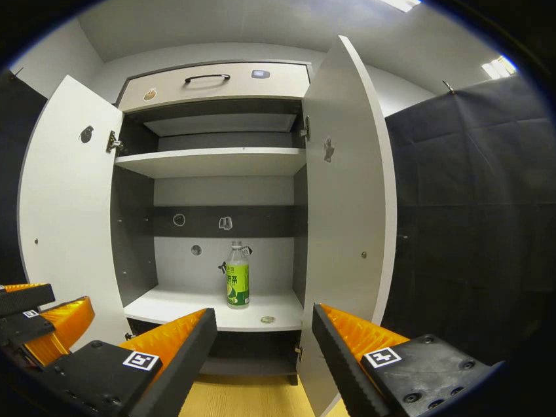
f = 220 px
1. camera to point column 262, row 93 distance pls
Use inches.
16.7
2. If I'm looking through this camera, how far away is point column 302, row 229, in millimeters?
570
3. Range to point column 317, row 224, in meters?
0.386
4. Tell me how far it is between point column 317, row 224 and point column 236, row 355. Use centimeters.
56.7
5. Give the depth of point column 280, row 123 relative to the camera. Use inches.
24.3
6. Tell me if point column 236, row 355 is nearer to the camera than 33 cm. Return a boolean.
false
